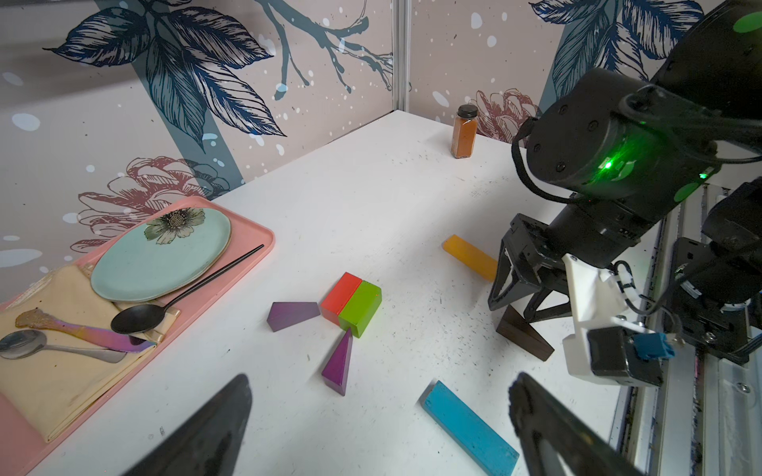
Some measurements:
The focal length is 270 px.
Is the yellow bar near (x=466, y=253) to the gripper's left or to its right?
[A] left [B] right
[B]
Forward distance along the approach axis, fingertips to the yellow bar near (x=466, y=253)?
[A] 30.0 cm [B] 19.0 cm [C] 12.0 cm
[A]
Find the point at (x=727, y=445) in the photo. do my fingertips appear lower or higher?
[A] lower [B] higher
[B]
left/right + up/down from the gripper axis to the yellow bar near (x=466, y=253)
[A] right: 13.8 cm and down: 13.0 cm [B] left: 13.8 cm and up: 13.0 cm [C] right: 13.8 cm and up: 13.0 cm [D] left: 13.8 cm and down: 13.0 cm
[A]
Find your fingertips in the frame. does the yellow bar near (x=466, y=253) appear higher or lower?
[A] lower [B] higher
[B]
